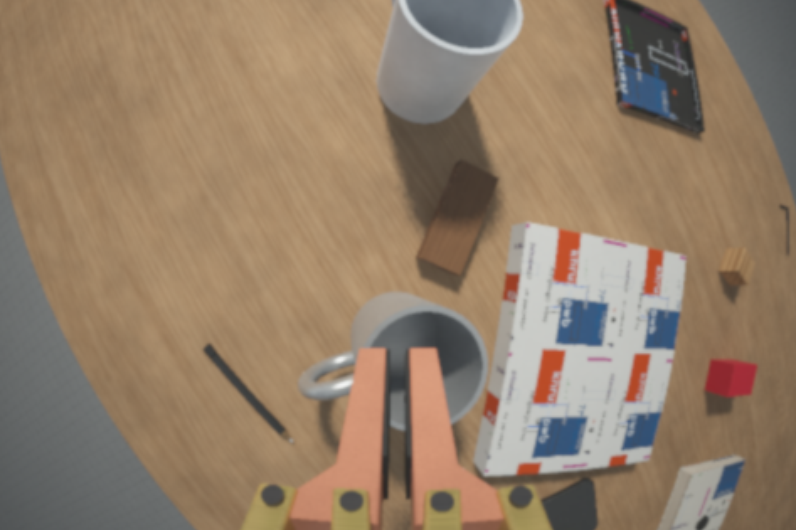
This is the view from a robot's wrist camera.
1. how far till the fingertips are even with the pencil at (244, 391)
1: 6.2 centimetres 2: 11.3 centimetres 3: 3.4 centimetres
2: 11.3 centimetres
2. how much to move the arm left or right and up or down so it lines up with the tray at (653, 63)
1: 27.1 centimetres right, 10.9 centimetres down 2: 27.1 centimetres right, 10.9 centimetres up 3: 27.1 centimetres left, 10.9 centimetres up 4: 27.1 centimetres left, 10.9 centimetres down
2: 27.1 centimetres right, 10.9 centimetres up
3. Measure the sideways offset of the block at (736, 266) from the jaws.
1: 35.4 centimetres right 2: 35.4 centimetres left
1: 35.4 centimetres right
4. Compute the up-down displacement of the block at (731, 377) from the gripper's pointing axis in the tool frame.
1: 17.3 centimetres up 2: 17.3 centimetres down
2: 17.3 centimetres down
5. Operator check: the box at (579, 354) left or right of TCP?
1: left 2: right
2: right
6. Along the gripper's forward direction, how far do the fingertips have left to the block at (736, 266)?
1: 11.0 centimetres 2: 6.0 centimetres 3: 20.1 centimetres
3: 20.1 centimetres
